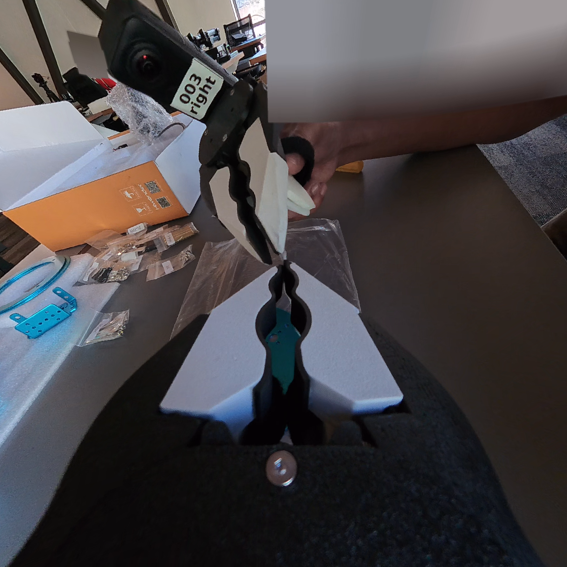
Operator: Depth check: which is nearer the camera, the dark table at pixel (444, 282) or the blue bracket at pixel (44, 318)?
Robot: dark table
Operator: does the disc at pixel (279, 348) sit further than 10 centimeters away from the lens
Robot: Yep
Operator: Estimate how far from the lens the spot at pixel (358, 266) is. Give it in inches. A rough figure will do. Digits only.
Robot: 9
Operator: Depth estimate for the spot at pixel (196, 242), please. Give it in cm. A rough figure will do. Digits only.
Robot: 35
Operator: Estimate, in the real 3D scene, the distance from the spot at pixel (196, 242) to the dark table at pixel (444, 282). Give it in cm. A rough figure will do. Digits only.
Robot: 29
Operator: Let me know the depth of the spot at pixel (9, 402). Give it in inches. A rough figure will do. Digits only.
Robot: 9
